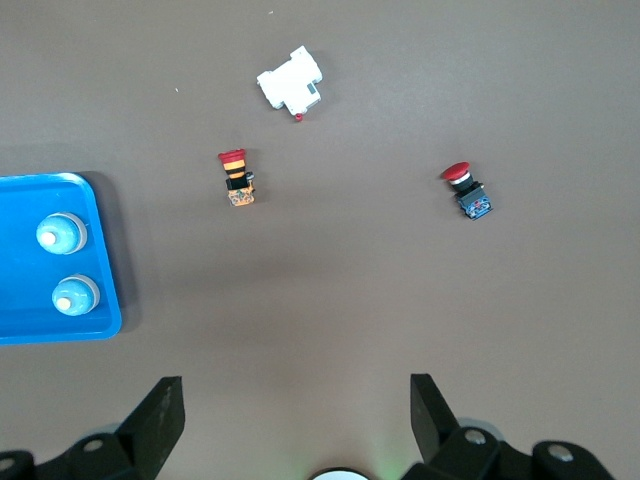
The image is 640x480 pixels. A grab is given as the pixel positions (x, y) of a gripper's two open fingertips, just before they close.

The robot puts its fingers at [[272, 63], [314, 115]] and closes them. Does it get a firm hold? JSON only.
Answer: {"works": true}

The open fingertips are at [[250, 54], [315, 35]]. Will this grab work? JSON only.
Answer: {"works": false, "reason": "slips"}

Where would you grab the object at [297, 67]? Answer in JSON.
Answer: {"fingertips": [[271, 110], [323, 67]]}

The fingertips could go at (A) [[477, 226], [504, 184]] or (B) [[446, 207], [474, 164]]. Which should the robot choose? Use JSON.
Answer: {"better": "B", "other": "slips"}

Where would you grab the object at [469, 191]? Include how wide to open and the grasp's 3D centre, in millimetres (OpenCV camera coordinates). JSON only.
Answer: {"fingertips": [[447, 200], [484, 179]], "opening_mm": 59, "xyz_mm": [207, -74, 556]}

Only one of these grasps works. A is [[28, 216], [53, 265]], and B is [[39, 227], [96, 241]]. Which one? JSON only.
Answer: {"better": "B", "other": "misses"}

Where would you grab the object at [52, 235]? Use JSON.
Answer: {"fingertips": [[55, 206], [80, 256]]}

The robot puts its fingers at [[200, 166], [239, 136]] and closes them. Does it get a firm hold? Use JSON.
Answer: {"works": false, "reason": "slips"}

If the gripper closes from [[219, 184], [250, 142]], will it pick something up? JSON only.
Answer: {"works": true}

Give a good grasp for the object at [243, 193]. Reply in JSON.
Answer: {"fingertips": [[222, 180], [260, 173]]}

